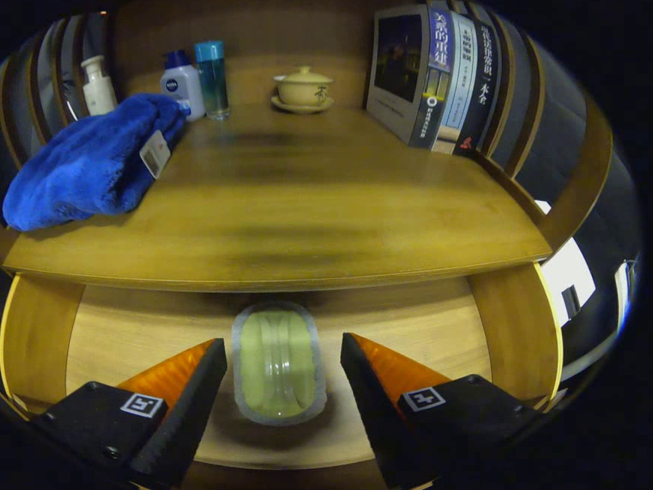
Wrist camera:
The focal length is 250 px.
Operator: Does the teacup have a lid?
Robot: Yes, the teacup has a lid on it.
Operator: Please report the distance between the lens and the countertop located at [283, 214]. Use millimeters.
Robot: Seen from the camera, the countertop located at [283, 214] lies at a depth of 160 mm.
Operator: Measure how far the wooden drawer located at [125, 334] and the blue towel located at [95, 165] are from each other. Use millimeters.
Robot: The straight-line distance between the wooden drawer located at [125, 334] and the blue towel located at [95, 165] is 206 mm.
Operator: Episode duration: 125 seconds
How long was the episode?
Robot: The episode lasted 125 seconds.
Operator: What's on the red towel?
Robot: The towel is blue; it has a white tag on it.
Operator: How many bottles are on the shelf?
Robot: Three bottles.
